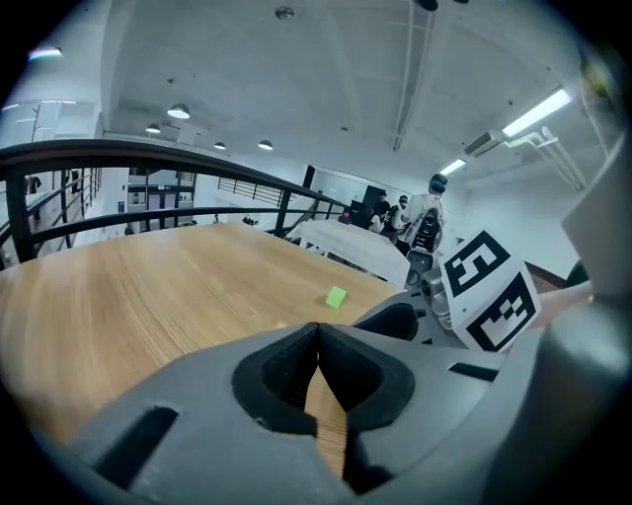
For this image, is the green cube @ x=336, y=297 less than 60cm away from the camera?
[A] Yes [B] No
[A] Yes
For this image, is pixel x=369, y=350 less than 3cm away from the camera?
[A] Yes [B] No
[B] No
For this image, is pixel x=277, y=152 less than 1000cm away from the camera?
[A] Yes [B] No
[A] Yes
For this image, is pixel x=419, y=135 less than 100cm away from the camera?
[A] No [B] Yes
[A] No
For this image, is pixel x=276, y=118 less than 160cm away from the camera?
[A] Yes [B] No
[B] No
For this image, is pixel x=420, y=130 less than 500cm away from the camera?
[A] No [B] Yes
[B] Yes
